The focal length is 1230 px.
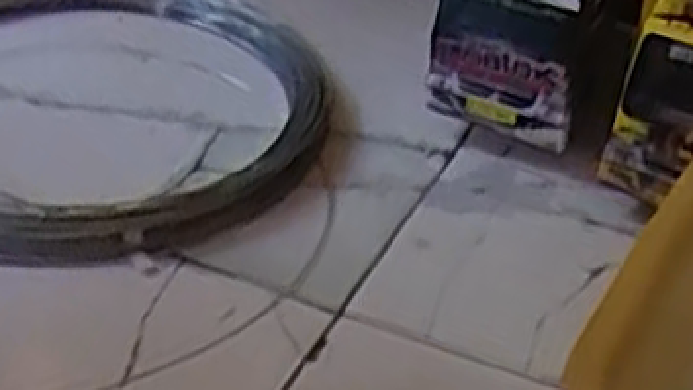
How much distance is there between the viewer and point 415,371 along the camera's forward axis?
64.6cm

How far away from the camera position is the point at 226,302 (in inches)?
26.46

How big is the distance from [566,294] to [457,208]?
0.086 m

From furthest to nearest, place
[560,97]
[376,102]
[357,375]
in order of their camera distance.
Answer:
[376,102]
[560,97]
[357,375]

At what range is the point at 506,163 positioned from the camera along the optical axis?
773 millimetres

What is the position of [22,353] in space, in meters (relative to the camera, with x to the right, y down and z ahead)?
(-0.163, 0.079, 0.625)

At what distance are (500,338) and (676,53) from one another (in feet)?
0.625

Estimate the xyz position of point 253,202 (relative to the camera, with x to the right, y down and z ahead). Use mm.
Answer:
(-56, 5, 743)

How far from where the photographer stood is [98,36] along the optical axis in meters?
0.861

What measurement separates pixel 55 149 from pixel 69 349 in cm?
19.6

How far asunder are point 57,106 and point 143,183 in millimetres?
90

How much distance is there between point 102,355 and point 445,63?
0.940 ft

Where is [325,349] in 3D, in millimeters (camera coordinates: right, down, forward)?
(-11, 81, 652)

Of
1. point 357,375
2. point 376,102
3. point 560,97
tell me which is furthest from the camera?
point 376,102

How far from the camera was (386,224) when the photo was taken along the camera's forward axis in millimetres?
718

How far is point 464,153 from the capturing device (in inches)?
30.45

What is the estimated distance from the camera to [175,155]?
0.793m

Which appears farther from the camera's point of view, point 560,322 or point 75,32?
point 75,32

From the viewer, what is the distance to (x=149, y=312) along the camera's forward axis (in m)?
0.660

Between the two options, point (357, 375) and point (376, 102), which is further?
point (376, 102)

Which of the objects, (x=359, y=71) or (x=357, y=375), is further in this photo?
(x=359, y=71)

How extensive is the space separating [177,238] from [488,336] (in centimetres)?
18.5

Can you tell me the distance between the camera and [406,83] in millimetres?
814
